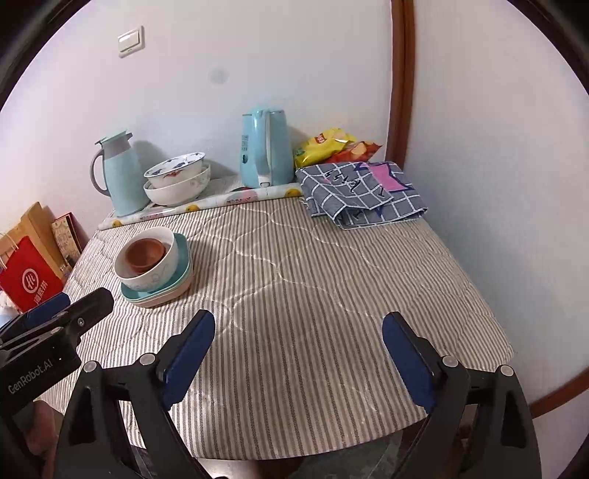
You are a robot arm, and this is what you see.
**Question:** what depth is the spot at pixel (257, 432) at
A rough figure will do.
**Answer:** ~19 cm

**Question:** Find which of the spot at pixel (183, 170) and the spot at pixel (253, 410) lies farther from the camera.
**Answer:** the spot at pixel (183, 170)

**Question:** Determine the distance from the spot at pixel (147, 269) to the spot at pixel (253, 410). A rough figure will do.
**Answer:** ~26 cm

**Question:** Does the spot at pixel (179, 258) sit beyond the 55 cm mark from the camera? (yes/no)
**Answer:** no

**Question:** How far back from the lens is the spot at pixel (147, 269)? A rough figure will do.
**Answer:** ~30 cm

